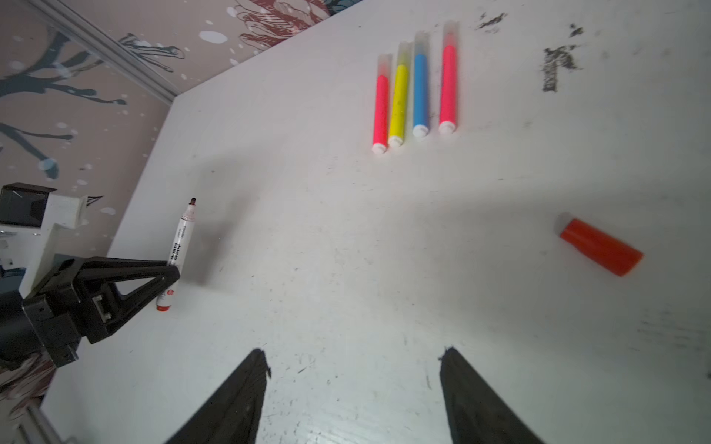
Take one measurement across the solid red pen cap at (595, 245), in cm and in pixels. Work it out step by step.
Real size ≈ 1.8 cm
Endpoints: (589, 258), (603, 232)
Size in the image = √((603 - 589)² + (258 - 232)²) = 30 px
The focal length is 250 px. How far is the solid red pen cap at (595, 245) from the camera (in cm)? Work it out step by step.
Distance from the camera = focal length × real size / size in the image = 250 × 1.8 / 30 = 15.0 cm
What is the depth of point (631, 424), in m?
0.137
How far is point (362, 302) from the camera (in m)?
0.235
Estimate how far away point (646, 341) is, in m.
0.144
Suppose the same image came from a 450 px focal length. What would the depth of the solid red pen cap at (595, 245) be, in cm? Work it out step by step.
Distance from the camera = focal length × real size / size in the image = 450 × 1.8 / 30 = 27.0 cm
